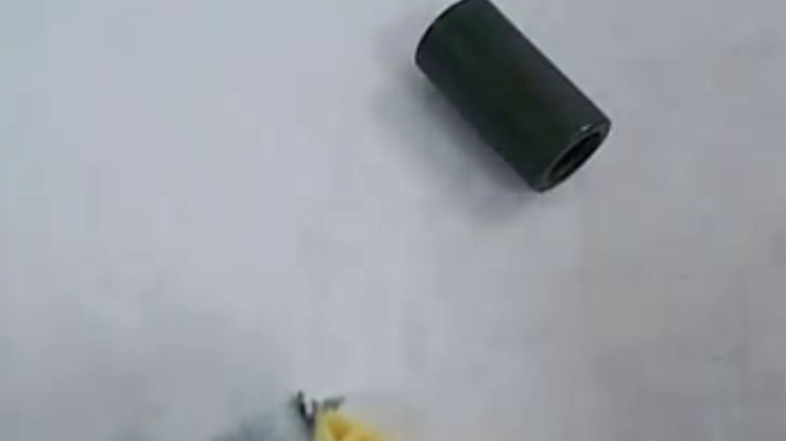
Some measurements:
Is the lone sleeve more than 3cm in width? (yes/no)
No.
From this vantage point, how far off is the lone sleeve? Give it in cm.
17.9cm.
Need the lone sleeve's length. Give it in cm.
3.9cm.
